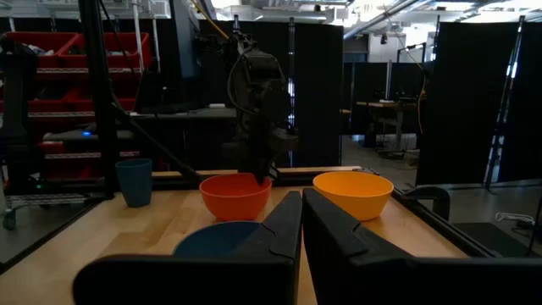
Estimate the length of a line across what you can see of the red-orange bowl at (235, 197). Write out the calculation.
Real size: about 12.8 cm
Edges: (202, 196), (268, 196)
Size in pixels = 268 - 202 = 66 px
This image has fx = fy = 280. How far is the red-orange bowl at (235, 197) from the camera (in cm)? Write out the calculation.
Depth = focal length * real size / size in pixels = 280 * 12.8 / 66 = 54.3 cm
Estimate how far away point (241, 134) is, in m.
0.586
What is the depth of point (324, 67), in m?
2.746
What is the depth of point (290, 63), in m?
2.712
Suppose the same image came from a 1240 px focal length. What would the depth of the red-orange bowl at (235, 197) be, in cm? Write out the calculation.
Depth = focal length * real size / size in pixels = 1240 * 12.8 / 66 = 240.5 cm
